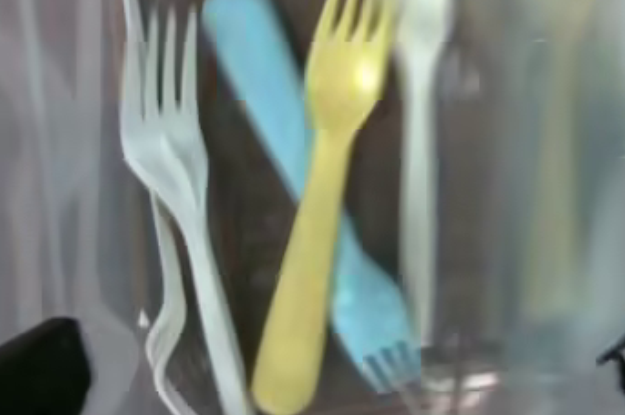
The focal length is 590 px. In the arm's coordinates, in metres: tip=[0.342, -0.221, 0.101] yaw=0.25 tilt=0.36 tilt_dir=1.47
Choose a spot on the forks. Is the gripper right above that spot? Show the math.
Forks: pixel (321, 210)
Spot straight below the gripper: (319, 202)
Offset right in the image ~ 0.000 m
Offset up in the image ~ -0.003 m
Image right, in the arm's axes = (cos(yaw), sin(yaw)) = (cos(0.25), sin(0.25)) = (0.969, 0.247)
Image up, in the arm's axes = (-sin(yaw), cos(yaw)) = (-0.247, 0.969)
Move = offset right * image right + offset up * image up = 0.000 * (0.969, 0.247) + (-0.003) * (-0.247, 0.969) = (0.001, -0.003) m
Target = tip + move = (0.342, -0.221) + (0.001, -0.003) = (0.343, -0.224) m
Length of the move = sqrt(0.001**2 + (-0.003)**2) = 0.003 m
Lined up (within 0.02 m)? 0.003 < 0.02, so yes
